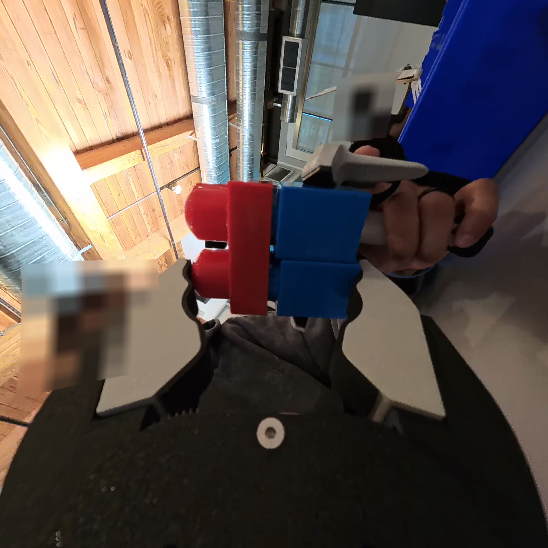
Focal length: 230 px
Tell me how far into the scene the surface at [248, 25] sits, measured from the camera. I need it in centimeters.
254.2 centimeters
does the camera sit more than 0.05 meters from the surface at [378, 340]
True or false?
true
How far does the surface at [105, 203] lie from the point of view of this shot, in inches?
103.7 inches
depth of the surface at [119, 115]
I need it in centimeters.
240.1 centimeters
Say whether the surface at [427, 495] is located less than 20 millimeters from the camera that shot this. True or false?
false
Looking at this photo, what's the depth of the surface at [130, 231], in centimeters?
308.0 centimeters
